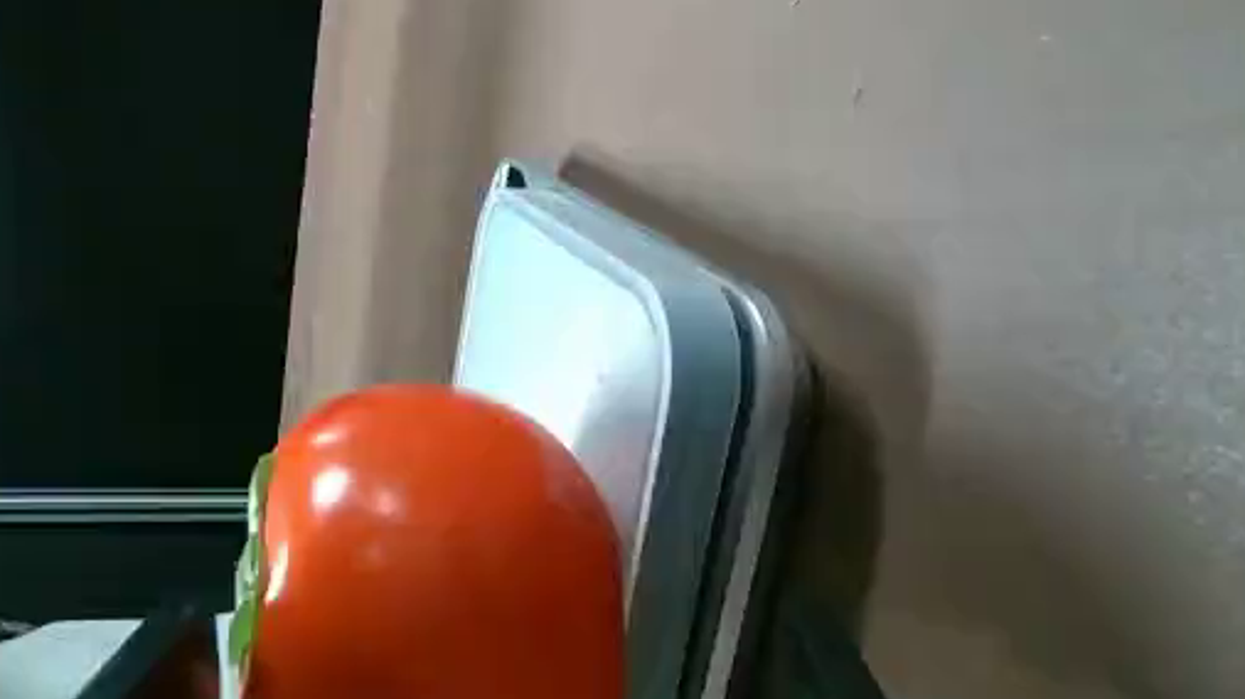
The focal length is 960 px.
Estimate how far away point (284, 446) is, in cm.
16.2
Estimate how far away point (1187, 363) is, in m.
0.116
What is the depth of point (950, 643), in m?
0.149
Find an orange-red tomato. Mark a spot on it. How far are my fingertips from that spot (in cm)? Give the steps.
Where the fingertips would meet: at (504, 604), depth ≈ 15.6 cm
Orange-red tomato: at (436, 690), depth ≈ 13.7 cm
Ahead = object depth − fingertip depth = 13.7 − 15.6 = -1.9 cm
Right of the fingertips ≈ -0.9 cm
Down from the fingertips ≈ 0.6 cm
Distance = √(ahead² + right² + down²) = √((-1.9)² + (-0.9)² + 0.6²) = 2.2 cm
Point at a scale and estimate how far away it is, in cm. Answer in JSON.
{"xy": [660, 365], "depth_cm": 17.0}
